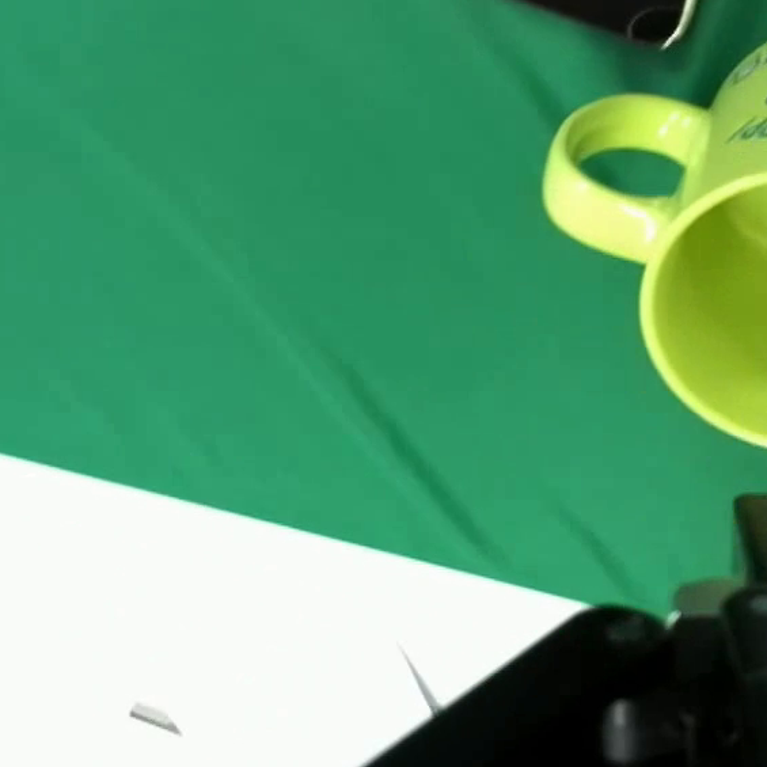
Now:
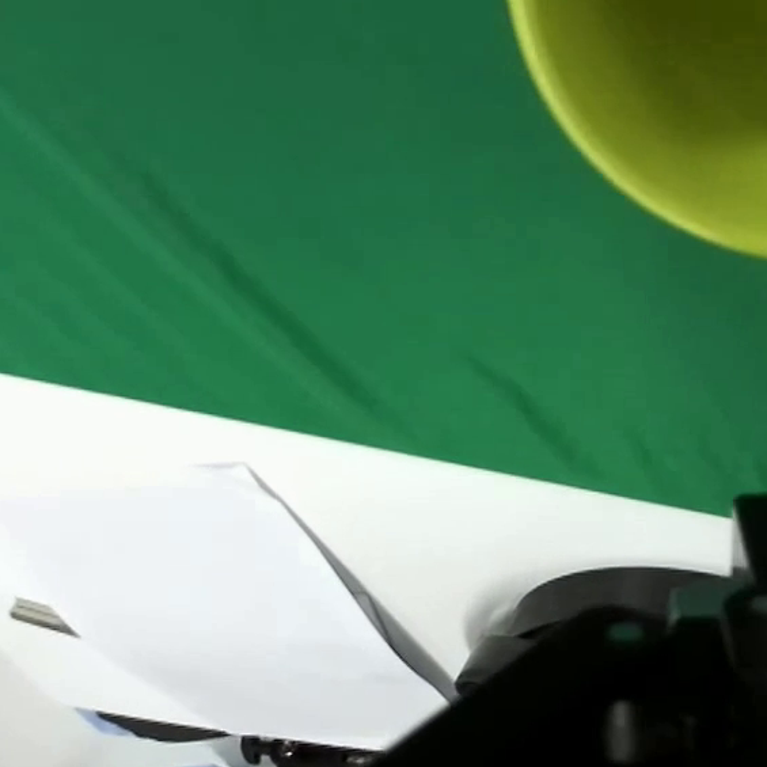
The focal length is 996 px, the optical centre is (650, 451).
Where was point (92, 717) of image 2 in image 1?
out of view
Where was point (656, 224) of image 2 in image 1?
[704, 422]
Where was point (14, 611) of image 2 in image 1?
[133, 711]
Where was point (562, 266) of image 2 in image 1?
[636, 447]
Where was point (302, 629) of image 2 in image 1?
[379, 736]
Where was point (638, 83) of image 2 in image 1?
[706, 355]
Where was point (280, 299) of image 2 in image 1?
[429, 459]
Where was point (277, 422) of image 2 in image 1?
[405, 552]
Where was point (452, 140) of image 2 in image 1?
[571, 361]
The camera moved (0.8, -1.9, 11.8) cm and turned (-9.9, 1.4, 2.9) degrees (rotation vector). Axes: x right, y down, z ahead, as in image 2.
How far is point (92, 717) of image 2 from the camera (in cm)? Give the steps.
Match in image 1: out of view, so can't triangulate
Depth ≈ 77.4 cm
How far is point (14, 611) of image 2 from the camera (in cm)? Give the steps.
Match in image 1: (133, 711)
Lens distortion: small
With the camera's turn undone = (133, 711) rotated by (9.9, -1.4, -2.9) degrees = (128, 561)
Disparity in x = 128 - 14 = 114 px
Pixels from centre = 128 - 650 = -522 px
Depth = (focal length * move right - pixels from centre * move ahead) / disparity = (996 * 0.8 - (-522) * 11.8) / 114 = (796.8 - (-6159.6)) / 114 = 6956.4 / 114 = 61.0 cm
